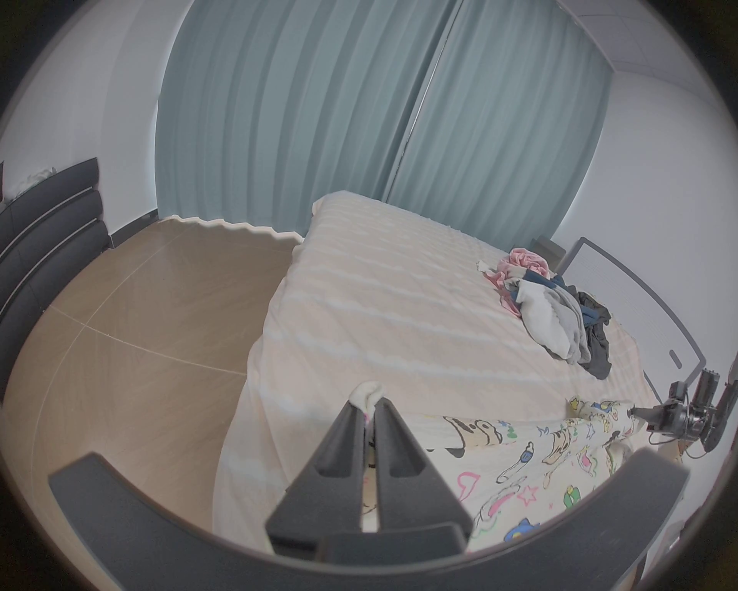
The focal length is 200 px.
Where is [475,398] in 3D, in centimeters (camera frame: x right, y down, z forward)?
(13.1, 12.7, 21.1)

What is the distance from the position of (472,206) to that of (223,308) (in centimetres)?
163.2

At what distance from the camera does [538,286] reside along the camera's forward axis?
41.6cm

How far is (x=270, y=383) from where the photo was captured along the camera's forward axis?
0.166 meters

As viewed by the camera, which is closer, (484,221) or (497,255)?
(497,255)

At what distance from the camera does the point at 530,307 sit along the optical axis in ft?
1.304

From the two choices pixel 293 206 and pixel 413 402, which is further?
pixel 293 206

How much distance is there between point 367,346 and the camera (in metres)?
0.233

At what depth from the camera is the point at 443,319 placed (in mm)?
323

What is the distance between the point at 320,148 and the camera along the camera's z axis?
1007 mm

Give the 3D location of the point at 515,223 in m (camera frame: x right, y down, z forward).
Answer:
(1.244, -0.611, 1.401)

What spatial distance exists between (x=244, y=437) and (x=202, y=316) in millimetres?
731

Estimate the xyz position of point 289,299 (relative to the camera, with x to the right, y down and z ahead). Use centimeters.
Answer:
(-11.1, 0.6, 27.0)

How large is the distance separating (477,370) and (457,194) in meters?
1.349

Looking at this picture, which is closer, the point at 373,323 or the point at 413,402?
the point at 413,402

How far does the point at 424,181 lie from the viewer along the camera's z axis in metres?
1.164

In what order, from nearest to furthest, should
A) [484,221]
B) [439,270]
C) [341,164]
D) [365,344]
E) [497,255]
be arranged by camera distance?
1. [365,344]
2. [439,270]
3. [497,255]
4. [341,164]
5. [484,221]

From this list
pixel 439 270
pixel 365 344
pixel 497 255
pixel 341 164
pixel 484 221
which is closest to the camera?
pixel 365 344

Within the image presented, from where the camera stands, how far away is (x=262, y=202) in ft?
3.865

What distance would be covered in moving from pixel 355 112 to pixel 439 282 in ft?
3.734

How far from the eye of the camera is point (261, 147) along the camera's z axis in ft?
3.119

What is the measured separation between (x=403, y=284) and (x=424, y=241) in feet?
1.095

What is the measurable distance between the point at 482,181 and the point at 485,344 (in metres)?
1.378
